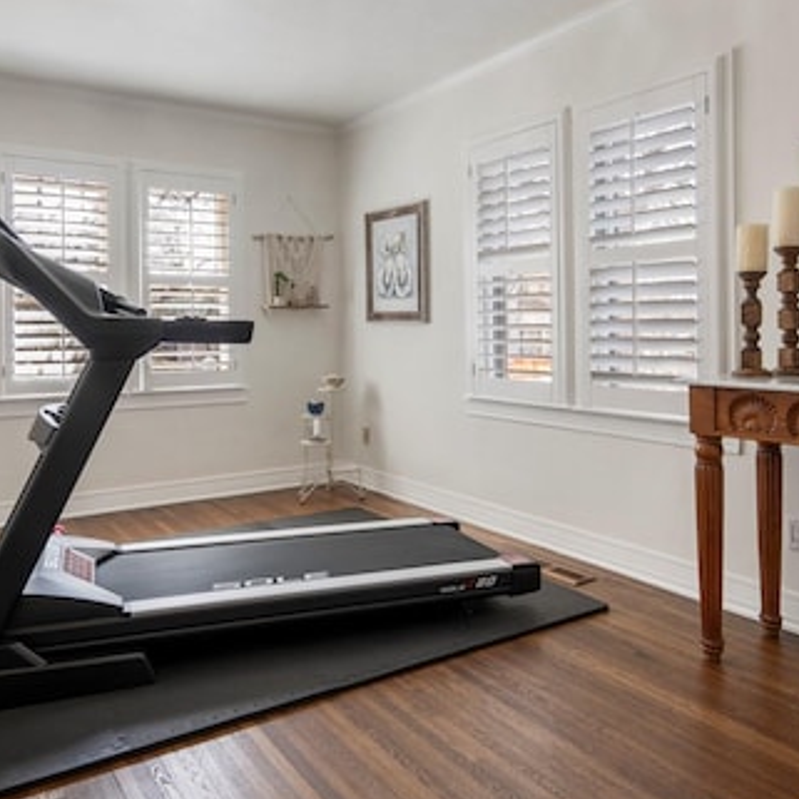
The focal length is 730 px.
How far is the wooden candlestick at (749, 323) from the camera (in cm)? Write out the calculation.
Opposite edges: (750, 270), (750, 377)
Actual size ~ 34.9 cm
Apparent size = 377 - 270 = 107 px
Depth = focal length * actual size / apparent size = 730 * 34.9 / 107 = 238.1 cm
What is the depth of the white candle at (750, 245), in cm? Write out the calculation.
Opposite edges: (752, 223), (752, 273)
Actual size ~ 16.4 cm
Apparent size = 273 - 223 = 50 px
Depth = focal length * actual size / apparent size = 730 * 16.4 / 50 = 239.4 cm
